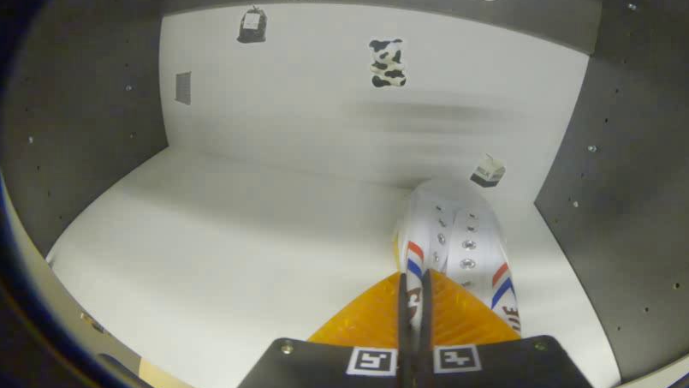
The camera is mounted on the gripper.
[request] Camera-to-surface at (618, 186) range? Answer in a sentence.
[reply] The depth is 13.7cm.
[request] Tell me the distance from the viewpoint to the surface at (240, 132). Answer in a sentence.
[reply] The depth is 30.2cm.
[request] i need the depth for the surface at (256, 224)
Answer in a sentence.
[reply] I'd say 24.9cm.
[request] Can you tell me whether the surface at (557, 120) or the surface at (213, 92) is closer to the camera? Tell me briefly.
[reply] Closer: the surface at (557, 120)
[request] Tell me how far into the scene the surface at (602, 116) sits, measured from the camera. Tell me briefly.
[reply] Maybe 15.4cm.
